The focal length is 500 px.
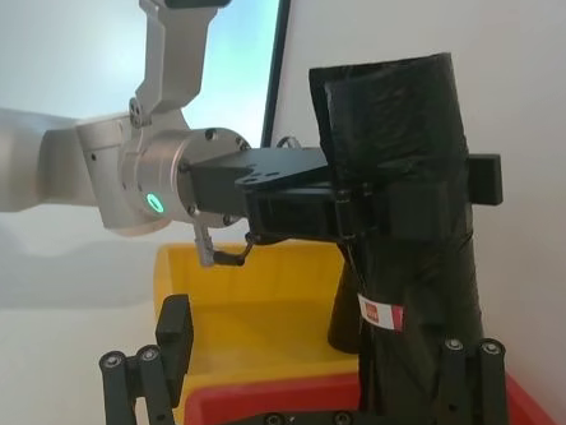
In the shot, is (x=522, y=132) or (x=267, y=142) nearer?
(x=522, y=132)

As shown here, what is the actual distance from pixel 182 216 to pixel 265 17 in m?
0.73

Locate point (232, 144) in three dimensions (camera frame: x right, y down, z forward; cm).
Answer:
(-2.9, -3.9, 29.1)

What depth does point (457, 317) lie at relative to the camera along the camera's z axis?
18.4 cm

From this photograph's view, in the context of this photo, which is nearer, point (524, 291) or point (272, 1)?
point (524, 291)

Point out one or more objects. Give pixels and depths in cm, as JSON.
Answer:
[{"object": "roll", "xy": [435, 291], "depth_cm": 18.1}]

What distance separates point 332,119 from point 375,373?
0.11 metres

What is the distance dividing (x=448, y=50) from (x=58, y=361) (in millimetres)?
454

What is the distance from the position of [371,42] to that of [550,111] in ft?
0.96

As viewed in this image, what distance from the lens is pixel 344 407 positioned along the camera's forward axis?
0.35 metres

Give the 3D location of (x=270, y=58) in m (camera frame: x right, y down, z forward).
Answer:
(-0.023, -0.285, 0.925)

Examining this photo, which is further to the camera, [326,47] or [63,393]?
[326,47]

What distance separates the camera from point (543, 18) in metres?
0.38

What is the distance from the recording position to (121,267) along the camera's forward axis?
21.16 inches

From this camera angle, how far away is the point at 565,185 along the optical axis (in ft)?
1.20

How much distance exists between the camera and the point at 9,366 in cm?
41.1

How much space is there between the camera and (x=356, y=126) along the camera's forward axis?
0.561 feet

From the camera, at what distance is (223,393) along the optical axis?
32.3cm
